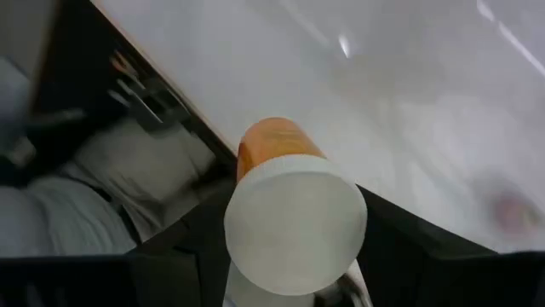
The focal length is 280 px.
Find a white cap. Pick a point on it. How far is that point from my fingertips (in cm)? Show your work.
Where the fingertips would meet: pixel (297, 199), depth: about 10.9 cm
White cap: pixel (243, 230), depth: about 8.3 cm
Forward = object depth - fingertip depth = 8.3 - 10.9 = -2.6 cm
Right of the fingertips: about -1.9 cm
Down from the fingertips: about 0.5 cm
Distance = sqrt(forward^2 + right^2 + down^2) = sqrt((-2.6)^2 + (-1.9)^2 + 0.5^2) = 3.3 cm
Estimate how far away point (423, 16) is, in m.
0.211
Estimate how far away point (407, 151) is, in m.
0.249
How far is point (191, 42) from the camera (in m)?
0.294
